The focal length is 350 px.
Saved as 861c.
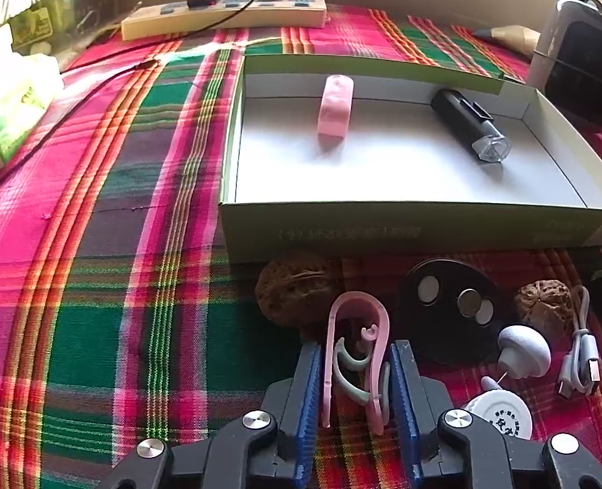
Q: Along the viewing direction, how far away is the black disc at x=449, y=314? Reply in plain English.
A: Looks like 12.1 centimetres.
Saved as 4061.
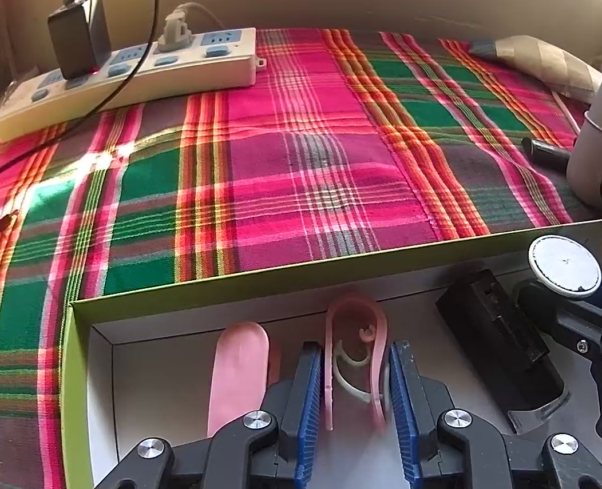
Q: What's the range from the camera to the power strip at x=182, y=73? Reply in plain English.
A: About 23.2 centimetres.
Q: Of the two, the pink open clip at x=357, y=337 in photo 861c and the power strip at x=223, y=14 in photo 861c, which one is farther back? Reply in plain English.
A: The power strip.
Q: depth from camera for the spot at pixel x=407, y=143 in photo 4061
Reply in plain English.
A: I'd say 20.9 centimetres.
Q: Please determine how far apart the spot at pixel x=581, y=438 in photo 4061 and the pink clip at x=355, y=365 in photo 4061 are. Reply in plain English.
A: approx 11.1 centimetres
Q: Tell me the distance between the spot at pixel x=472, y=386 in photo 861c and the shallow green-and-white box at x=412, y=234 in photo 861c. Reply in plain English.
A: My estimate is 6.8 centimetres.
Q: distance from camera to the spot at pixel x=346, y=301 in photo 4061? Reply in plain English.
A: 12.1 centimetres from the camera.
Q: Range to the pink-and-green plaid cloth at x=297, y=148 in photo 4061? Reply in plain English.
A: I'd estimate 20.2 centimetres.
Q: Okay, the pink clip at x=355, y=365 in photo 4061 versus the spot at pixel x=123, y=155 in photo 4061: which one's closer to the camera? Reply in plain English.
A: The closer one is the pink clip at x=355, y=365 in photo 4061.
